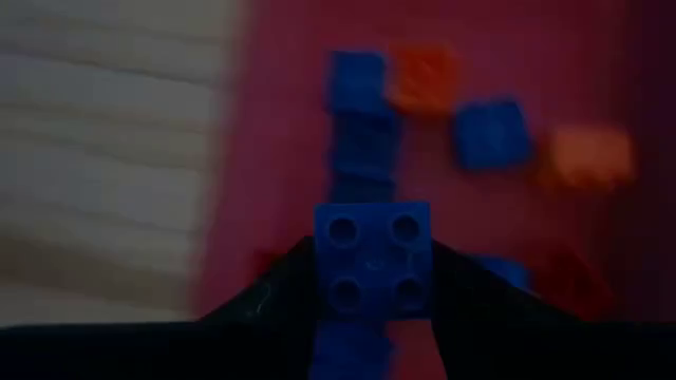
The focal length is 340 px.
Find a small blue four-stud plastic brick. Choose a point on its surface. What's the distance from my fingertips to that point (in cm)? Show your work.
Where the fingertips would meet: at (374, 249), depth ≈ 10.9 cm
Small blue four-stud plastic brick: at (372, 260), depth ≈ 8.5 cm
Forward = object depth - fingertip depth = 8.5 - 10.9 = -2.4 cm
Right of the fingertips ≈ -0.3 cm
Down from the fingertips ≈ -0.1 cm
Total distance = √(forward² + right² + down²) = √((-2.4)² + (-0.3)² + (-0.1)²) = 2.4 cm
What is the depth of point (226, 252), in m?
0.20
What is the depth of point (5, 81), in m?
0.23
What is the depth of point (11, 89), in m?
0.23
